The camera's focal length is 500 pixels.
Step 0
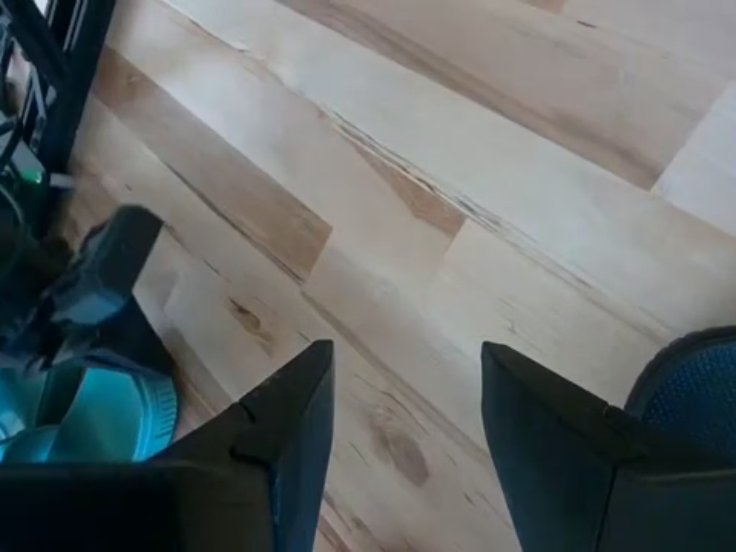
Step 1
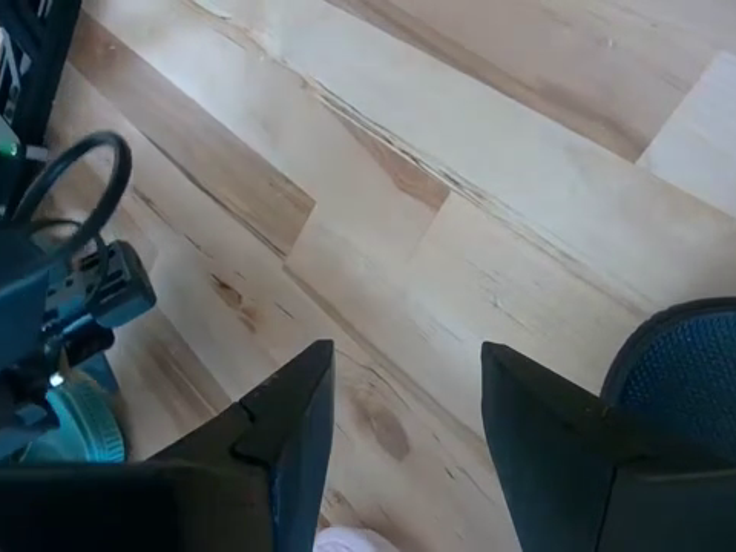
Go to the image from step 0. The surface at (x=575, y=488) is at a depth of 6.7 centimeters.
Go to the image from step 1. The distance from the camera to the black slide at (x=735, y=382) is 13.7 centimeters.
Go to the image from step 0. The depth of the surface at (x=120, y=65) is 40.9 centimeters.
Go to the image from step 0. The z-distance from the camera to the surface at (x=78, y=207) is 44.4 centimeters.
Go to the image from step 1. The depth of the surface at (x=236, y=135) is 30.1 centimeters.
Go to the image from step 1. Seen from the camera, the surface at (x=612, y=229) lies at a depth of 18.3 centimeters.
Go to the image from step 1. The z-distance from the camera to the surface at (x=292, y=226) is 27.5 centimeters.
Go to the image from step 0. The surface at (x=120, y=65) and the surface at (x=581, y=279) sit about 40.0 centimeters from each other.
